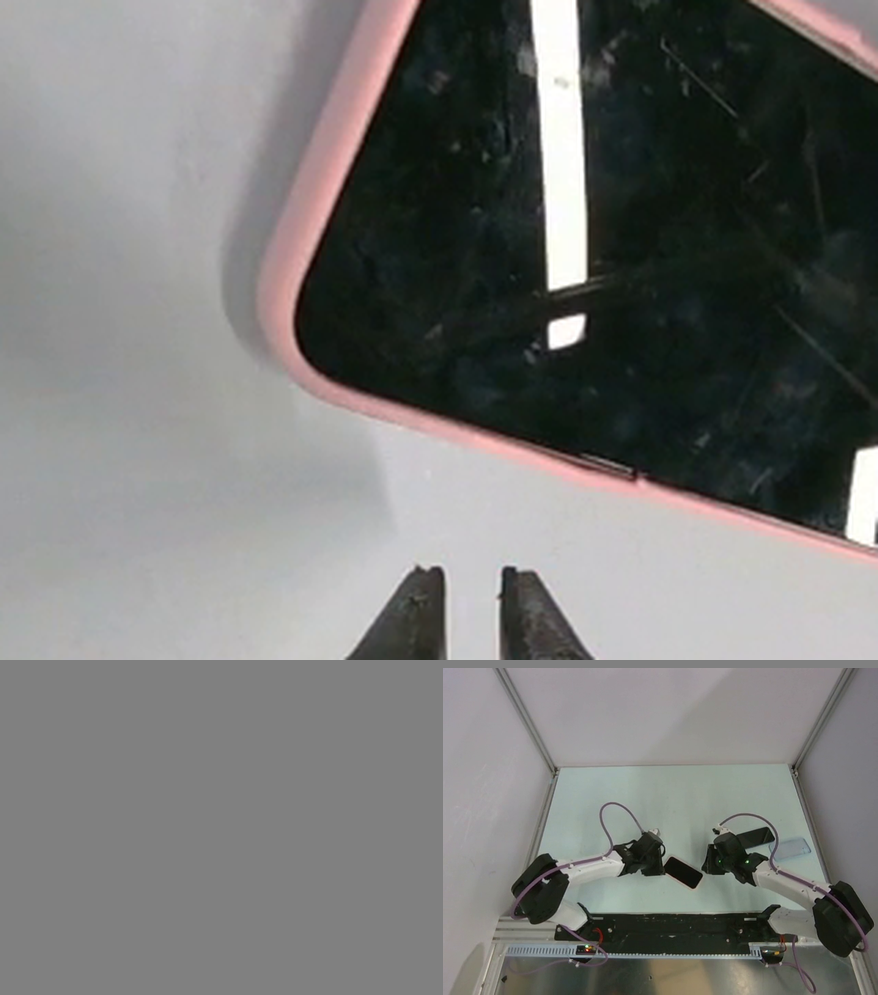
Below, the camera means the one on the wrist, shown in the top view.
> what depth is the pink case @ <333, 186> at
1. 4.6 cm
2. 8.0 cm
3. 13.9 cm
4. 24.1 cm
3.
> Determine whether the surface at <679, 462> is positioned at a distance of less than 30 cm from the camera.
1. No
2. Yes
2.
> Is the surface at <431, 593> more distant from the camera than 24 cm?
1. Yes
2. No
2.
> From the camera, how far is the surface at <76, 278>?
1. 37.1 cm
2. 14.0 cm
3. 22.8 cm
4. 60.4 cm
2.
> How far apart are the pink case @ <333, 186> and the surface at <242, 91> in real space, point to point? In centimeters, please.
1.7 cm
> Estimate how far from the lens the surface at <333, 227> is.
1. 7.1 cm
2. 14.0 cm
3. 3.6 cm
2.
